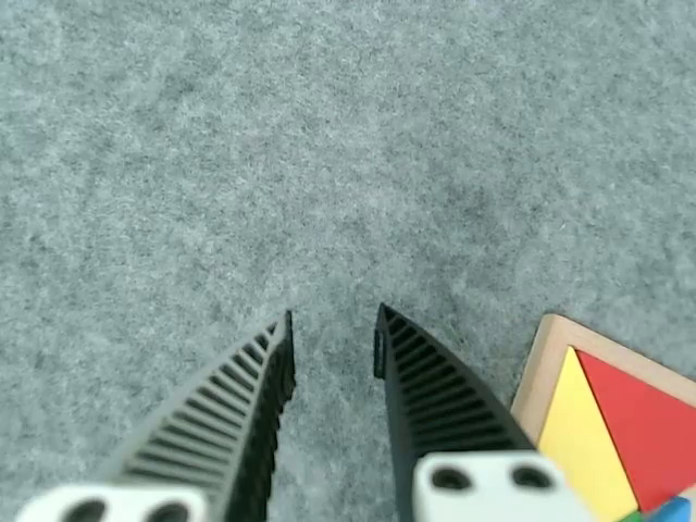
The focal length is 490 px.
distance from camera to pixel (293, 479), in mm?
About 175mm.
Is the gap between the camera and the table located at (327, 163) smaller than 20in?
Yes.
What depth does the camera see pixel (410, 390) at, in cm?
About 10cm.
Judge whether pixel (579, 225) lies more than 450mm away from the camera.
No.
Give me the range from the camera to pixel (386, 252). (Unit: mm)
About 198mm.
